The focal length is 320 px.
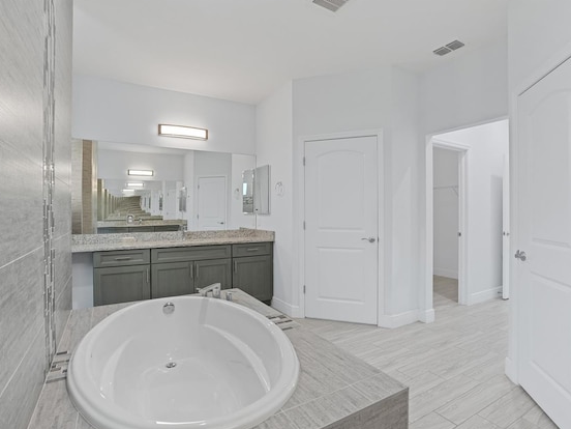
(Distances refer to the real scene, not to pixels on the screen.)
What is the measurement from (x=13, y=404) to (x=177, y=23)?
253 cm

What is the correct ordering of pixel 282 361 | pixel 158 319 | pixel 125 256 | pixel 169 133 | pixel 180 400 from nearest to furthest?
pixel 282 361 → pixel 180 400 → pixel 158 319 → pixel 125 256 → pixel 169 133

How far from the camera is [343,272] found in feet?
11.1

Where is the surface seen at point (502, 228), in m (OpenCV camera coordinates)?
(2.96, 0.19, 4.44)

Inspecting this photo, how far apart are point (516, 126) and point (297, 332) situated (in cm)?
192

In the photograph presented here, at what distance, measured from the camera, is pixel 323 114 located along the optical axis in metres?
3.46

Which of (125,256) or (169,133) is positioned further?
(169,133)

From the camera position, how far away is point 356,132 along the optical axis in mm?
3337

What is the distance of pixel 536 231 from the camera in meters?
1.90

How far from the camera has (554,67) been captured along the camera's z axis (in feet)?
5.64

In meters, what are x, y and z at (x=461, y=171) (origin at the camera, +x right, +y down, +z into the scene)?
(2.23, -0.54, 4.11)

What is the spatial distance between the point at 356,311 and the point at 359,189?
126cm

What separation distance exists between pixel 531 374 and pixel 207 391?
1952mm

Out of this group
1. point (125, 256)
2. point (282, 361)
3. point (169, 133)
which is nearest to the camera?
point (282, 361)

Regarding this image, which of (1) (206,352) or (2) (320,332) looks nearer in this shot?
(1) (206,352)

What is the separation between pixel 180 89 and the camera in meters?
3.71

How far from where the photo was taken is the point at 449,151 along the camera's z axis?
221 inches

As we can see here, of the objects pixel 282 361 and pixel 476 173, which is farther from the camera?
pixel 476 173

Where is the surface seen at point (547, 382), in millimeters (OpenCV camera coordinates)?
(1453, 931, 1806)

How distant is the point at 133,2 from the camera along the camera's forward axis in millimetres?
2184

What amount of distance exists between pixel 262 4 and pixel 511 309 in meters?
2.68

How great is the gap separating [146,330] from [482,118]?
10.6ft

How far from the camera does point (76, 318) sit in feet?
6.16
